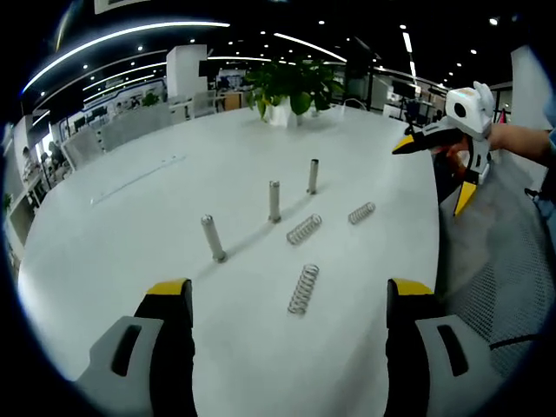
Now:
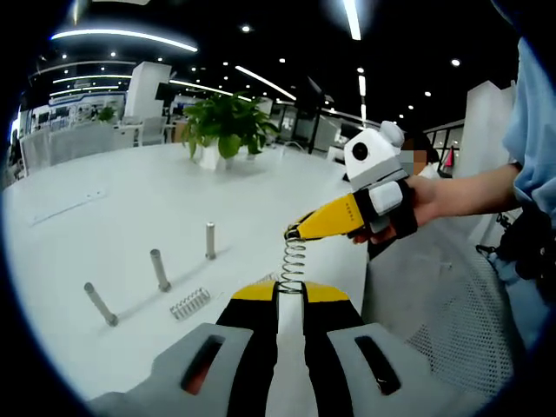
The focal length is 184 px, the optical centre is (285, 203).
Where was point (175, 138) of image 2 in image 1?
[225, 108]
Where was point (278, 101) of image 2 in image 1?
[324, 62]
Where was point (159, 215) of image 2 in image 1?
[249, 165]
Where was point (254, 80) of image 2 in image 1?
[297, 44]
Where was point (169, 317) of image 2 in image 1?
[284, 244]
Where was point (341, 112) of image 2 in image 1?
[390, 69]
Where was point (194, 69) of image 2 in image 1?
[231, 42]
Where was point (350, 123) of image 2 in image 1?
[401, 81]
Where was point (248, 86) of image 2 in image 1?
[290, 51]
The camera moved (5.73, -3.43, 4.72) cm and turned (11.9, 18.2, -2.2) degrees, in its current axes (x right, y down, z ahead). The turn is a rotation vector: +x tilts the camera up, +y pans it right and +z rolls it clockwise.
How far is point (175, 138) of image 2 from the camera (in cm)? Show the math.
In image 1: (225, 108)
Lens distortion: too large to triangulate
Depth by eye ≈ 365.4 cm
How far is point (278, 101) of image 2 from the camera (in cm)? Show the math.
In image 1: (324, 62)
Lens distortion: too large to triangulate
Depth by eye ≈ 515.0 cm
